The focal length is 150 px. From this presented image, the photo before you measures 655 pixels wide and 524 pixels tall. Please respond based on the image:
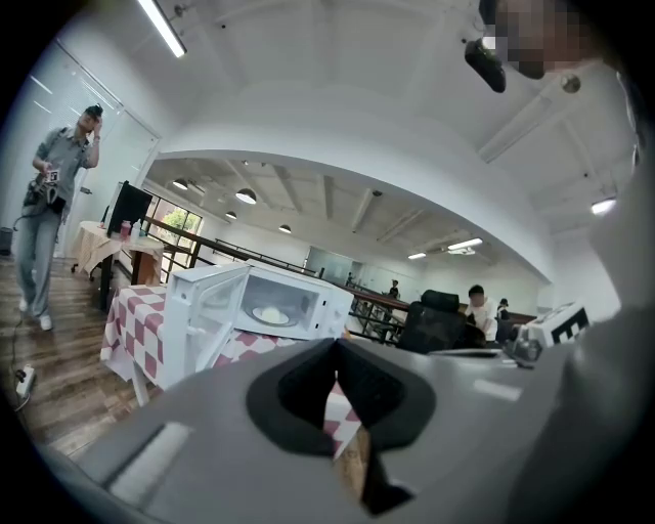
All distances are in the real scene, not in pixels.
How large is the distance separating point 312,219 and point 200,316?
450.2 cm

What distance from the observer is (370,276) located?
4.490m

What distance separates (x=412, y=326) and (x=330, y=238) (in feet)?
11.687

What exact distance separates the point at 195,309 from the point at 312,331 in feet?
1.672

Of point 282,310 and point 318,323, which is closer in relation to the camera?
point 318,323

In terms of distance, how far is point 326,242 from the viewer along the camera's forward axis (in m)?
4.484

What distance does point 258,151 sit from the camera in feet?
5.045

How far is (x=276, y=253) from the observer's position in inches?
173.39

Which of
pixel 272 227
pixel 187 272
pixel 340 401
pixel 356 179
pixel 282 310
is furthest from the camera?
pixel 272 227

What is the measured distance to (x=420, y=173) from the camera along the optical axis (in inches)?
59.82

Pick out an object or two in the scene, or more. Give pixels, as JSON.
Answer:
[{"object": "microwave", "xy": [277, 308]}, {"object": "person", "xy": [46, 195]}]

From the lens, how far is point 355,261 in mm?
4492

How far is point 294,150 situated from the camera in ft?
5.029

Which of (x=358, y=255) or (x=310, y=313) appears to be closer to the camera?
(x=310, y=313)

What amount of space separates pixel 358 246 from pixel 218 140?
401.8cm

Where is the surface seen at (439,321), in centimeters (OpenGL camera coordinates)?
(94.6, -52.9, -111.6)

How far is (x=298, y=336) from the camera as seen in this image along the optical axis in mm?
595

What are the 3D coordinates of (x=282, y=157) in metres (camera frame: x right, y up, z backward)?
(-0.541, 1.205, -1.559)
